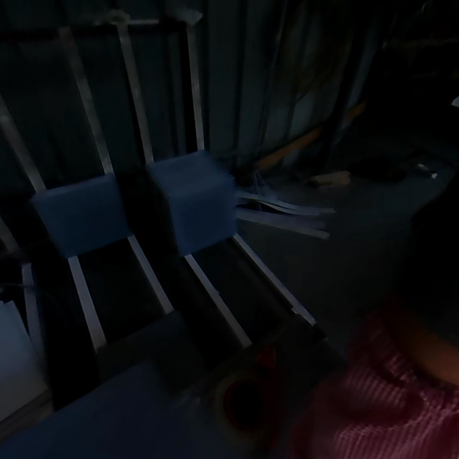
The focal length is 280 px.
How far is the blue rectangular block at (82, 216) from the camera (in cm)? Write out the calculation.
Edge pixels: (42, 223), (122, 199)
Physical size ≈ 36.2 cm
Apparent size = sqrt((122 - 42)^2 + (223 - 199)^2) = 84 px
Depth = focal length * physical size / apparent size = 280 * 36.2 / 84 = 120.7 cm
